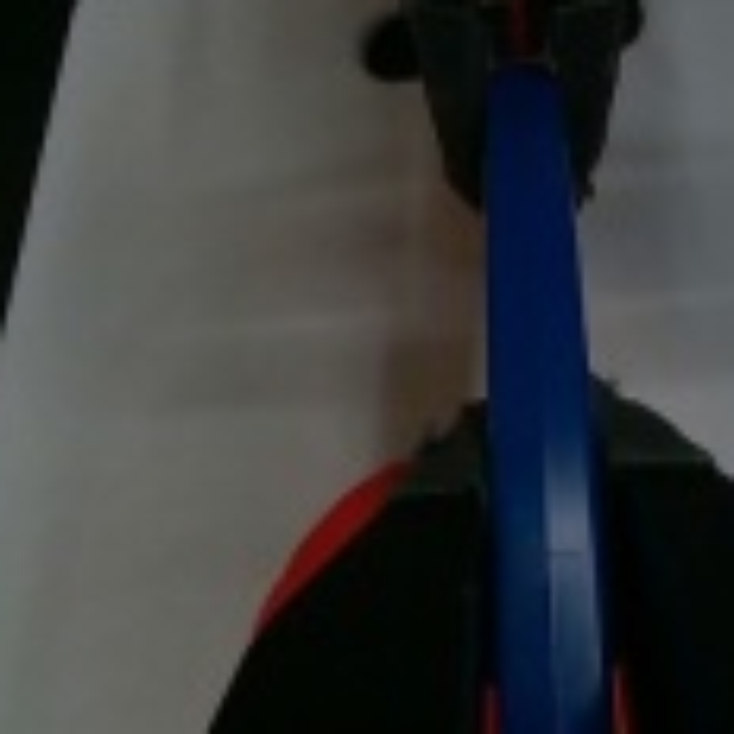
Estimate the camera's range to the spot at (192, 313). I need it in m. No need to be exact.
About 0.28 m.

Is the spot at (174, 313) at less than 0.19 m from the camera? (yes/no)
No.

